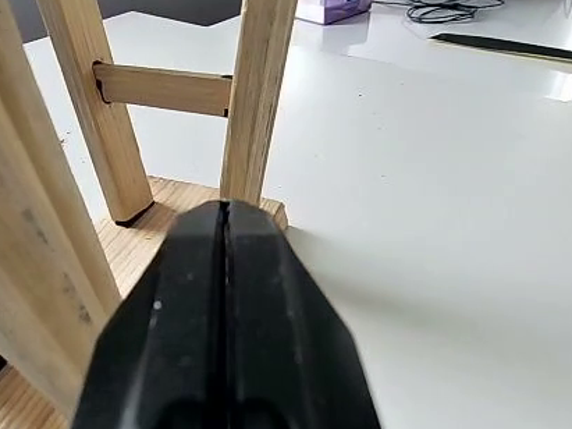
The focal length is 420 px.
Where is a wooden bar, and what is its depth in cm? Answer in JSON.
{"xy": [169, 89], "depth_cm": 23.5}
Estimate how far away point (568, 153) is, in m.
0.372
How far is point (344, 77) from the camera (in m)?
0.562
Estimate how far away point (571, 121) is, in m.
0.411
